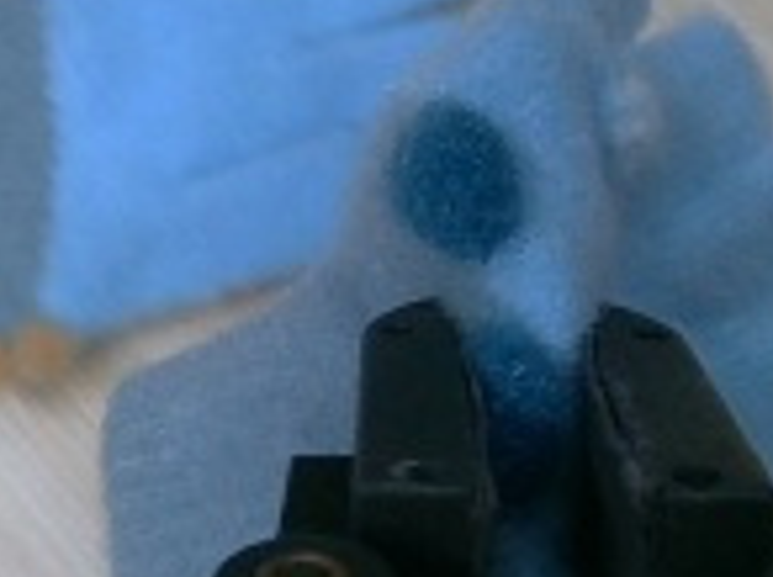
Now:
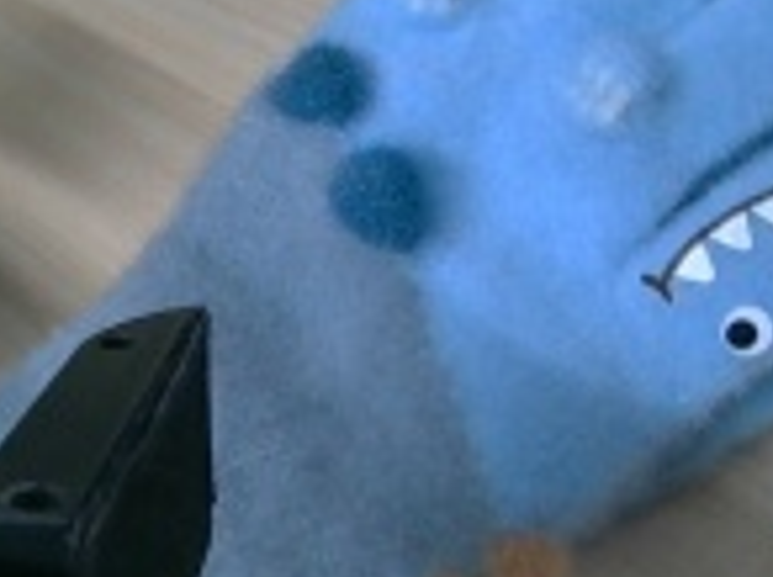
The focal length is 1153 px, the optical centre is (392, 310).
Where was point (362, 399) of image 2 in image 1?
out of view
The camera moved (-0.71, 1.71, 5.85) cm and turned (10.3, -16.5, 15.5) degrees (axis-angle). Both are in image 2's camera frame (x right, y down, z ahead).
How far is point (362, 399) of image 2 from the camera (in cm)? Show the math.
Same point in image 1: out of view, so can't triangulate
Depth by eye ≈ 14.3 cm
